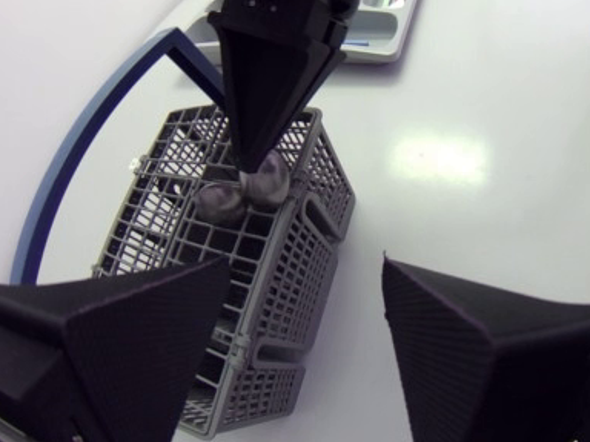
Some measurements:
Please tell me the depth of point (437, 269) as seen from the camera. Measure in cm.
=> 26.8
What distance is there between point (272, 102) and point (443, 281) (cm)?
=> 11.0
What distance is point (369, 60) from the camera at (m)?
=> 0.361
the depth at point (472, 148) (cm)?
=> 29.5
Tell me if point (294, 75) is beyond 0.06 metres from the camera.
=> yes
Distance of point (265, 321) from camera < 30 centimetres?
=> yes
